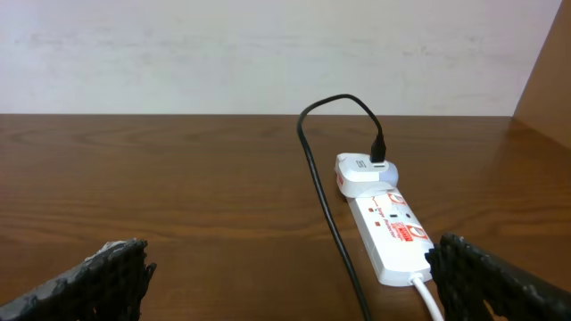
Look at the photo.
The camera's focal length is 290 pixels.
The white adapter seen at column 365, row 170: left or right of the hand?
right
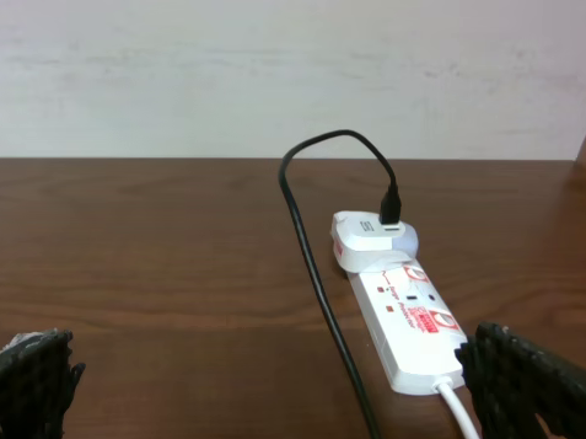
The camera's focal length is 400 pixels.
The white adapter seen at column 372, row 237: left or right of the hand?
right
